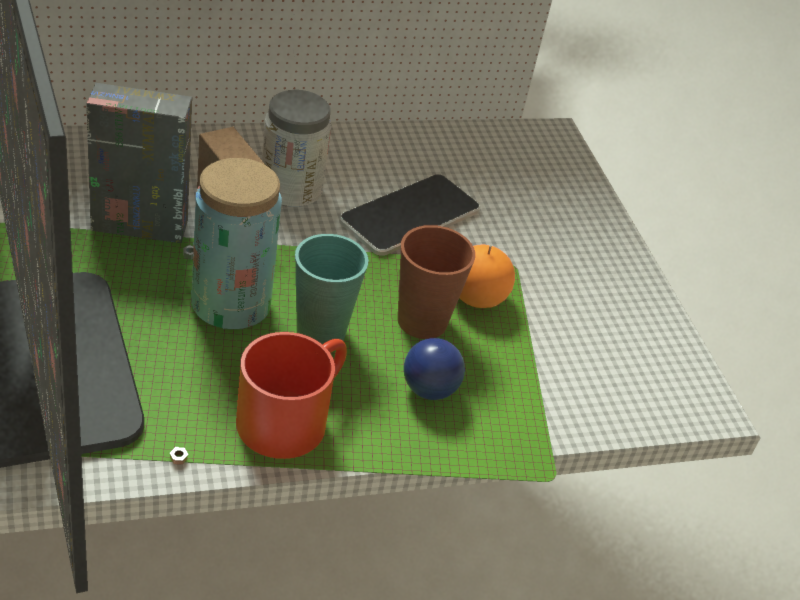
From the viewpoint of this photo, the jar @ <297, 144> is 122.1 cm away.
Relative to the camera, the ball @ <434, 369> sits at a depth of 106.5 cm.
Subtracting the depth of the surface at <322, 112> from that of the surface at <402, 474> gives -19.1 cm.
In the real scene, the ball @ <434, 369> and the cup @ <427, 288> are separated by 8.5 cm, point to point.
